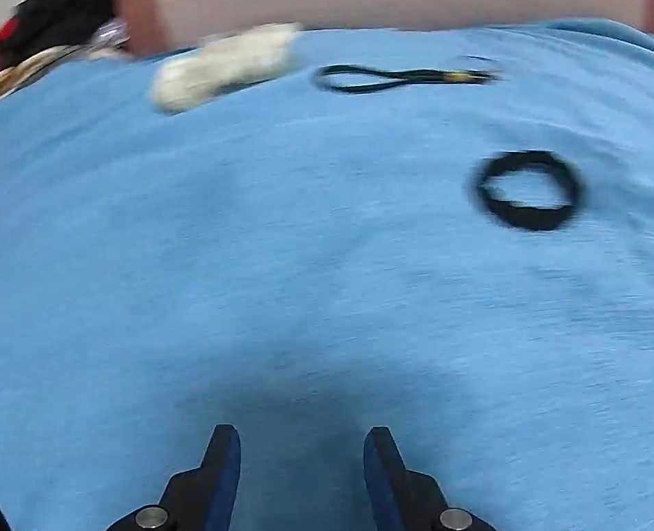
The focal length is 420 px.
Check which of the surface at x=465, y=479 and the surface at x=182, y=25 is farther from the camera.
surface at x=182, y=25
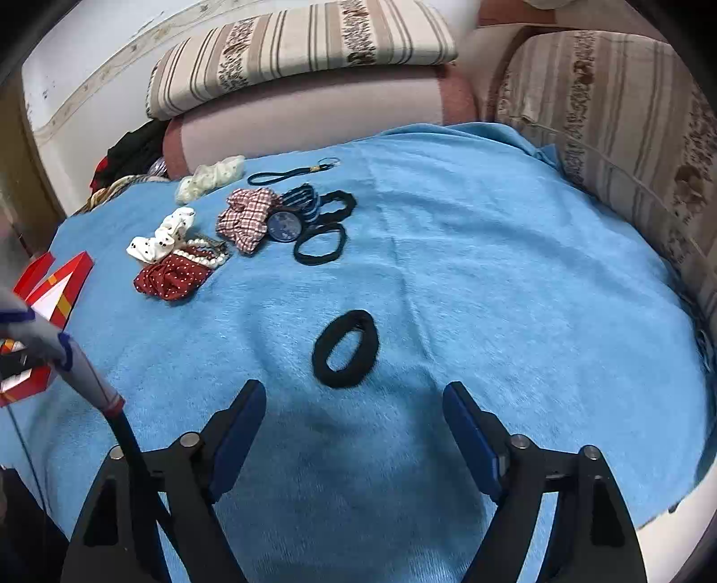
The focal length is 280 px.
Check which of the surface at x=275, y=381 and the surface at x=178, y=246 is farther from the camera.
surface at x=178, y=246
